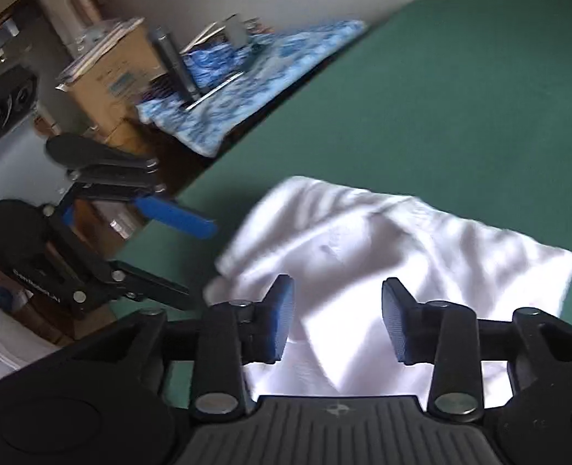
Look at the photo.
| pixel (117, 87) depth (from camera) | 1362 millimetres |
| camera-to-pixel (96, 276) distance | 209 millimetres |
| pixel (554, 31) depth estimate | 412 millimetres |
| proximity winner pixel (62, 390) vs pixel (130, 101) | pixel (62, 390) |
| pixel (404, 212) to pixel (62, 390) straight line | 241 millimetres |
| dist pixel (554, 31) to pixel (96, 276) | 584 millimetres |
